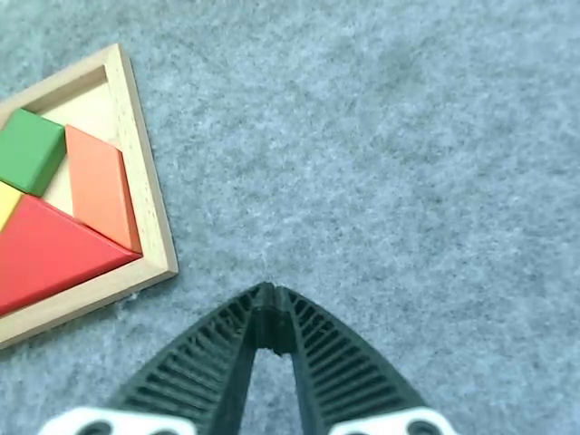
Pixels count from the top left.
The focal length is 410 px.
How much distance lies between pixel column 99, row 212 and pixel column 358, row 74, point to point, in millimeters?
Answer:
Just about 123 mm.
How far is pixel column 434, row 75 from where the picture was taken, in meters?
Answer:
Looks like 0.161 m.
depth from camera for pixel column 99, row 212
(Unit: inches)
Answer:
Around 6.8 in.
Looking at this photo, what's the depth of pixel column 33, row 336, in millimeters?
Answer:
Close to 176 mm.
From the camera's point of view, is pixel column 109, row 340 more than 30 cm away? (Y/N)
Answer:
N
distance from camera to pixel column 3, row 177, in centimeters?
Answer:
Roughly 19.1 cm.
